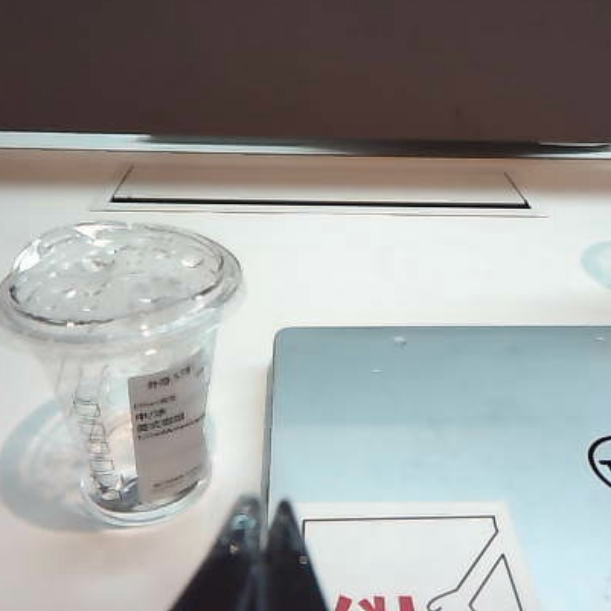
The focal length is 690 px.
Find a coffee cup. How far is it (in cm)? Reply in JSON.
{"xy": [124, 366], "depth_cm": 24.8}
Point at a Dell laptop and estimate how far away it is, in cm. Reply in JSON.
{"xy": [550, 453], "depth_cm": 31.5}
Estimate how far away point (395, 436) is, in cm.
32.1
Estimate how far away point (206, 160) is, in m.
0.709
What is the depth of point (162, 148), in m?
0.727
